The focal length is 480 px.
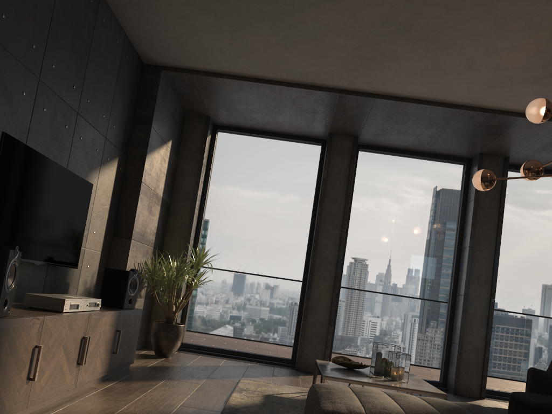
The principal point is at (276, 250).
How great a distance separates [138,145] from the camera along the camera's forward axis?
16.1 ft

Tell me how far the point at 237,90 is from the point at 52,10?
2291 mm

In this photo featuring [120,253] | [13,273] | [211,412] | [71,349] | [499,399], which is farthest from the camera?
[499,399]

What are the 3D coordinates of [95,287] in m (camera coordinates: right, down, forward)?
(-1.73, 0.35, 4.56)

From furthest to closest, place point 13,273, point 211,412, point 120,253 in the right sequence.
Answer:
point 120,253
point 211,412
point 13,273

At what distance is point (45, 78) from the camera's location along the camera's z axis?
322 cm

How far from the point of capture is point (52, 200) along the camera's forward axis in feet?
11.1

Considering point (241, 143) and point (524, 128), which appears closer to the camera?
point (524, 128)

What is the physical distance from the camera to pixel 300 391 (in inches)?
173

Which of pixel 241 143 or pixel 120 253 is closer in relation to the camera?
pixel 120 253

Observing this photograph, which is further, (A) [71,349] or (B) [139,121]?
(B) [139,121]

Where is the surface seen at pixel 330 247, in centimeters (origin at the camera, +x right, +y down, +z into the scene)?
(68, -4, 596)

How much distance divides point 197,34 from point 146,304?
3.03 m

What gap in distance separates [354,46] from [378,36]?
0.25m

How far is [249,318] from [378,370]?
2.49 m

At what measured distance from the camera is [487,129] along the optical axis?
527cm

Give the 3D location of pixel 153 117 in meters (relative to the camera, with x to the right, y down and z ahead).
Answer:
(-1.27, -1.38, 4.93)

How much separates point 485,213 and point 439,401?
387 centimetres

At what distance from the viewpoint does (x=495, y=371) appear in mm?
6021

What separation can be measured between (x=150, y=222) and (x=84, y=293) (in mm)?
1283

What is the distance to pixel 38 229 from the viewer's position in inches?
128

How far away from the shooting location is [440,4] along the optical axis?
3.37m

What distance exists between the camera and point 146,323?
5.77 meters
